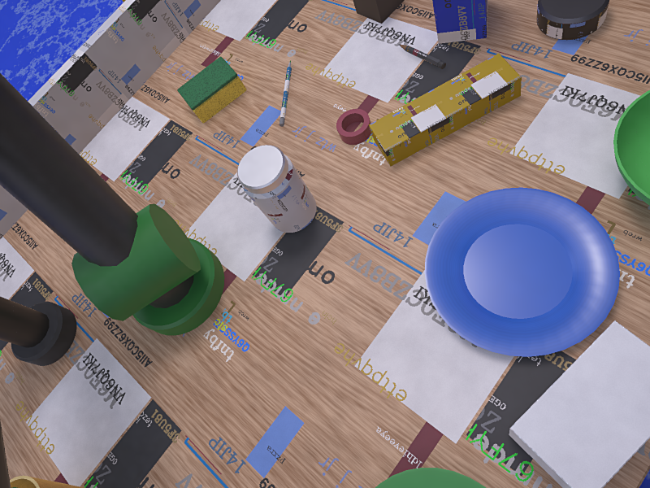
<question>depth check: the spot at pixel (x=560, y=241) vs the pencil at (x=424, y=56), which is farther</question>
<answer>the pencil at (x=424, y=56)</answer>
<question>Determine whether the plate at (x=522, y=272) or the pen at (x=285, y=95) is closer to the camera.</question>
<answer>the plate</answer>
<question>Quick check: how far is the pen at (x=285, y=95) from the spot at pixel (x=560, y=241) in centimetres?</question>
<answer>roughly 44.7cm</answer>
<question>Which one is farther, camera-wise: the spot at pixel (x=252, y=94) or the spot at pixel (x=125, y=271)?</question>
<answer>the spot at pixel (x=252, y=94)</answer>
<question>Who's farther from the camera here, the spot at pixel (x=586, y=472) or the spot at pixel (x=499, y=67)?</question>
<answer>the spot at pixel (x=499, y=67)</answer>
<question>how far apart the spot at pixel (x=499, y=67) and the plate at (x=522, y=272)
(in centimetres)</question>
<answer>roughly 26.8cm</answer>
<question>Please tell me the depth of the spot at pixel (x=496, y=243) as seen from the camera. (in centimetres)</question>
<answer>roughly 57.5cm</answer>
